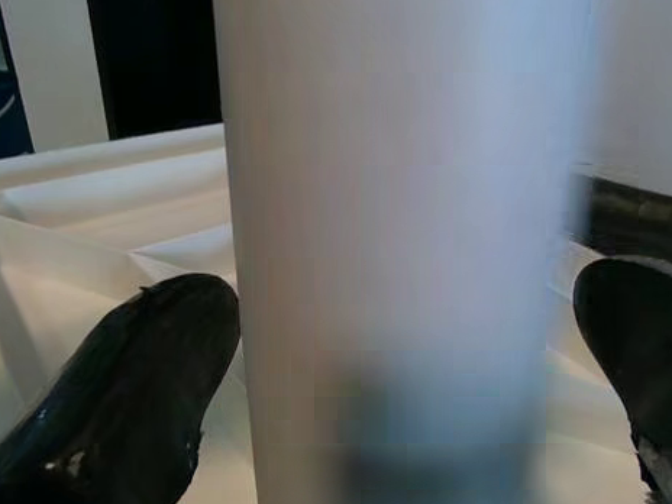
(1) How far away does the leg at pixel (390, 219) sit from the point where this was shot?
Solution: Somewhere near 7.5 centimetres.
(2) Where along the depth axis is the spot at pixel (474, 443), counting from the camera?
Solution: Maybe 8.7 centimetres.
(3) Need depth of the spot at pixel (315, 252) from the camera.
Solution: Maybe 8.0 centimetres.
